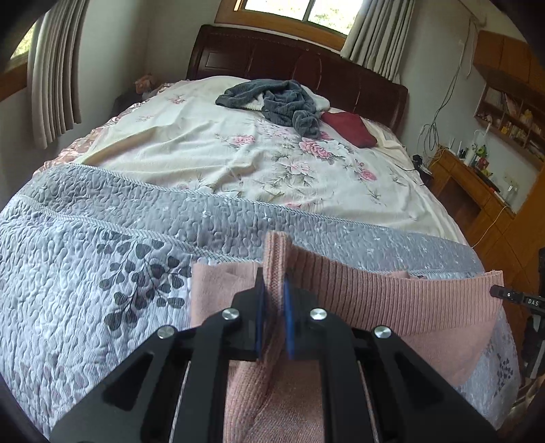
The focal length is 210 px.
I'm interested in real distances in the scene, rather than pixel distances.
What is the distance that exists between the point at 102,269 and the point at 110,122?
2.305ft

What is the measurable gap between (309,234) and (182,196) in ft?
0.97

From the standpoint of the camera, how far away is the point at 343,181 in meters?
0.70

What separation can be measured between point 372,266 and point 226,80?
126.1 centimetres

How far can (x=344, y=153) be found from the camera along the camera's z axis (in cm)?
84.9

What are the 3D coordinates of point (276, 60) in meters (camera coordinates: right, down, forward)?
(0.016, -1.214, 1.203)

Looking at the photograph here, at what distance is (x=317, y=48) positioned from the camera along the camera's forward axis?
1.14m

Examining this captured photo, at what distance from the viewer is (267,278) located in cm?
10.9

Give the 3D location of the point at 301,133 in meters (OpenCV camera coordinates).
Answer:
(0.126, -0.410, 0.882)

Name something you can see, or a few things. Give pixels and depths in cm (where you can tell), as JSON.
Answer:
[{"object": "daylit window", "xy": [300, 10]}, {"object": "cabinet", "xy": [469, 190]}, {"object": "dark wooden headboard", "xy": [296, 64], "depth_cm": 122.8}]

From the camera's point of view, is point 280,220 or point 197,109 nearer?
point 280,220

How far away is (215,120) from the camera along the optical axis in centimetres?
75.9

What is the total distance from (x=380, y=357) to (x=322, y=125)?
3.969ft

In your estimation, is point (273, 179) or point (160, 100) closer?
point (273, 179)

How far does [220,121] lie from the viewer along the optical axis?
0.76 metres

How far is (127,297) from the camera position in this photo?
0.739 ft

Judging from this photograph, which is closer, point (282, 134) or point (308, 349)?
point (308, 349)

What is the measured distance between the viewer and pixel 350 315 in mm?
139
